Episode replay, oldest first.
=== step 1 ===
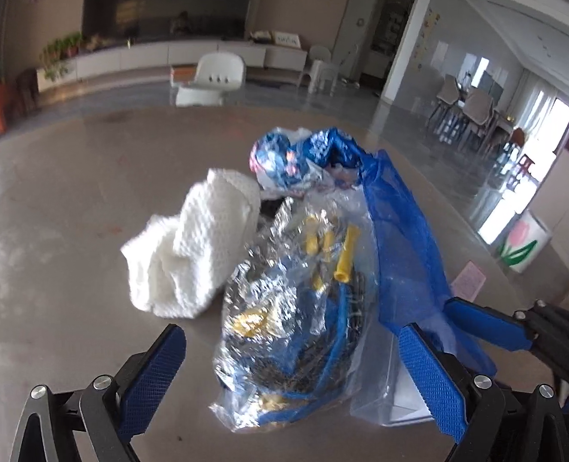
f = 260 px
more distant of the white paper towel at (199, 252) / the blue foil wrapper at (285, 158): blue foil wrapper
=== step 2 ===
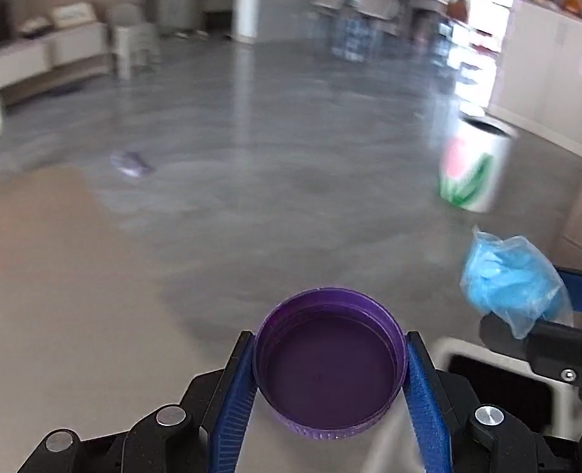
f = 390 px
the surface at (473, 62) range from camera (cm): 375.2
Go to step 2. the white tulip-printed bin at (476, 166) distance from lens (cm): 116.5
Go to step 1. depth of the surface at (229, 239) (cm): 14.2
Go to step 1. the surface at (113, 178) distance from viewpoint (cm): 25.7
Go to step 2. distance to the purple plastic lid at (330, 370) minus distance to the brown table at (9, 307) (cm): -19.1
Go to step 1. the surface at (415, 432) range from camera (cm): 12.4
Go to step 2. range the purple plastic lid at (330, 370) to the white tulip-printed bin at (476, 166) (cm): 123.7
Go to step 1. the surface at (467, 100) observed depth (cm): 267.1
